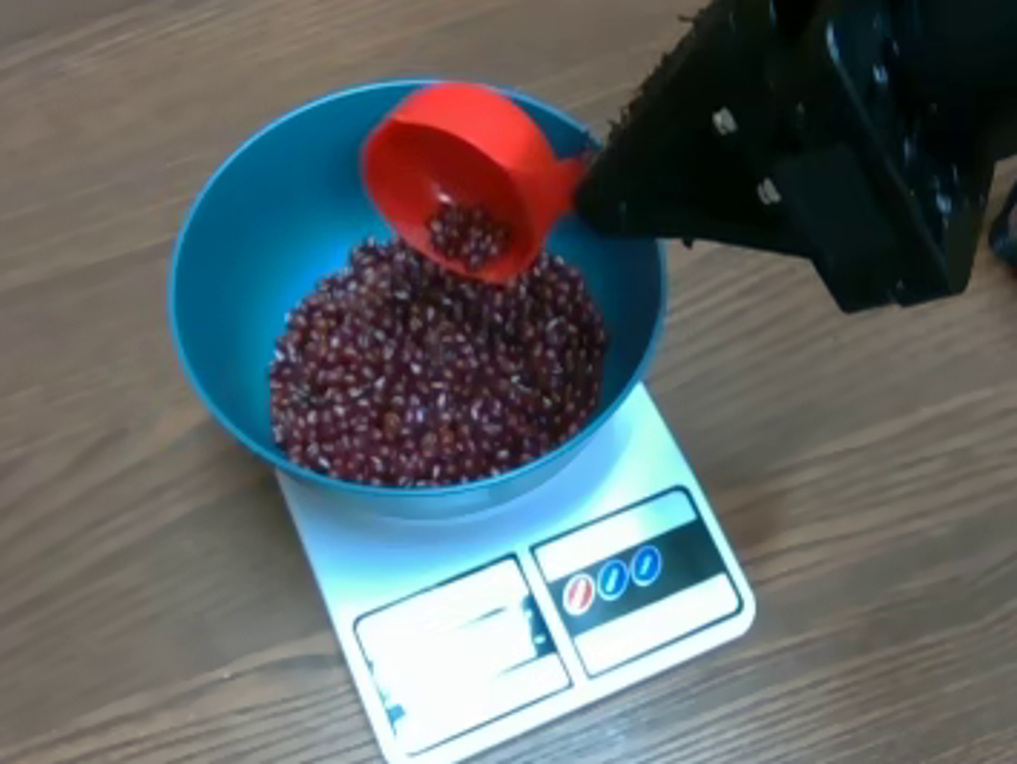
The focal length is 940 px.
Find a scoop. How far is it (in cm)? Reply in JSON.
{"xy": [458, 150], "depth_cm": 27.7}
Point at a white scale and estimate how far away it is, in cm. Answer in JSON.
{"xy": [521, 607], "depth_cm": 35.5}
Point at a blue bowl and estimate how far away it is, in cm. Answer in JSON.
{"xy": [277, 222], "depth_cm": 35.6}
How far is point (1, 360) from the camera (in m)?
0.42
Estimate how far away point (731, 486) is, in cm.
39.5
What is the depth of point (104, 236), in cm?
44.3
